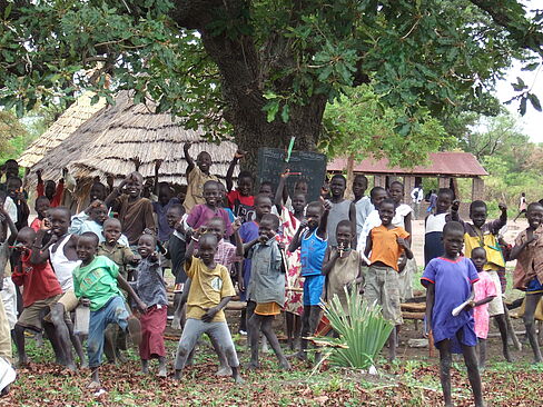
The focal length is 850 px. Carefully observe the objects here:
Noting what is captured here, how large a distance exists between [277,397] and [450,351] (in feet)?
4.40

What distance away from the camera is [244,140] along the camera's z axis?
10909 mm

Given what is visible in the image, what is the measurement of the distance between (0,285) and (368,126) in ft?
76.0

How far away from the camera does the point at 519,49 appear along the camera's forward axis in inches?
388

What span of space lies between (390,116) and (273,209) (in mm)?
20300

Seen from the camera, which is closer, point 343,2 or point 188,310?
point 188,310

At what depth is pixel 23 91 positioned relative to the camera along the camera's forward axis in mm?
7842

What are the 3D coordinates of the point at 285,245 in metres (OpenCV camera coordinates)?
(0.14, 0.42, 8.60)

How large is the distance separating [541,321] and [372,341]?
3.03 metres

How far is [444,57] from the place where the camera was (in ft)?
28.8

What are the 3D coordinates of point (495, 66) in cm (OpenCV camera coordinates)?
(271, -166, 1031)

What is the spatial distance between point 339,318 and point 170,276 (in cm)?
906

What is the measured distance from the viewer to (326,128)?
12875mm

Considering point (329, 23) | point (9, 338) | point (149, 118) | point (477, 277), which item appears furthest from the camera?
point (149, 118)

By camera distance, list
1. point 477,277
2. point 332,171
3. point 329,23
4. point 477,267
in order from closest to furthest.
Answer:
point 477,277 → point 477,267 → point 329,23 → point 332,171

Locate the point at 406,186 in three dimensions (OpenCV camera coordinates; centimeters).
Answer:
(659, -84, 4145)

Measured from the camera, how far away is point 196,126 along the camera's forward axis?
41.1 ft

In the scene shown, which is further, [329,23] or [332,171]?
[332,171]

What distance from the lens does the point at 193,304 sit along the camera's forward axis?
6963 mm

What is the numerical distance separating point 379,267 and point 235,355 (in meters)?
1.73

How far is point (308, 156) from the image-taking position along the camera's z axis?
34.4 feet

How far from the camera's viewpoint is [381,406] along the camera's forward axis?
245 inches

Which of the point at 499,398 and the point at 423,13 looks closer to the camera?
the point at 499,398
